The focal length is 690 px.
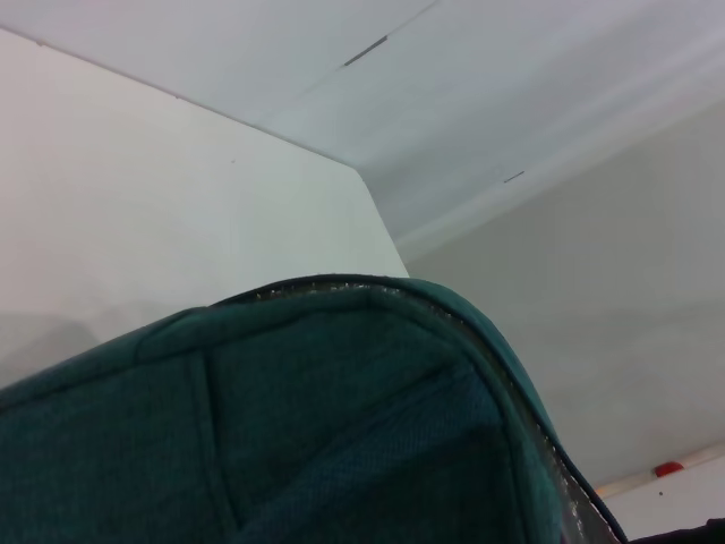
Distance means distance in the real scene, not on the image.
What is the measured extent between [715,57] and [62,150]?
957 mm

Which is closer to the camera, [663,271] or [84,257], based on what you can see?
[84,257]

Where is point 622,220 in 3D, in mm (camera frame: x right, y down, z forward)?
(526, -108, 1369)

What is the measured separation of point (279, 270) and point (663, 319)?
3.487ft

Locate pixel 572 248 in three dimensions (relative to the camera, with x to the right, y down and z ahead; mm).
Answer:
(437, -53, 1397)

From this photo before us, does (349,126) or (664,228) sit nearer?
(349,126)

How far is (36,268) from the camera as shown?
13.04 inches

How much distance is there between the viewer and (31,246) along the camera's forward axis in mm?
334

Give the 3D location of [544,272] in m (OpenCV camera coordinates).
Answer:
(0.386, -0.005, 1.415)

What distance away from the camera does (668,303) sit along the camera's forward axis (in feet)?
4.476

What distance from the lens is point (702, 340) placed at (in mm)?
1357

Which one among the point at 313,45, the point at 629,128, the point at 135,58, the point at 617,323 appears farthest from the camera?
the point at 617,323

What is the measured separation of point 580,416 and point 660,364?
0.619ft

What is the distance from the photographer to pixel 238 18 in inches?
18.10

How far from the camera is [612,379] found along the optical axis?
1.405 metres

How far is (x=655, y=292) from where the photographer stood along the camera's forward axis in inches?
53.86

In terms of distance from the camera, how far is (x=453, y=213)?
126.8 cm

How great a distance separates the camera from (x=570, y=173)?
1.344 meters

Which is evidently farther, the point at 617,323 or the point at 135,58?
the point at 617,323

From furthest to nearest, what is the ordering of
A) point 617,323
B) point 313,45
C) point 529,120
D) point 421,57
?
1. point 617,323
2. point 529,120
3. point 421,57
4. point 313,45

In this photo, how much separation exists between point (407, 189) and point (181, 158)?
0.556 meters

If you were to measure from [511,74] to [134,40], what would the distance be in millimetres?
444

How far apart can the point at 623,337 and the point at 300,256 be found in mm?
1000
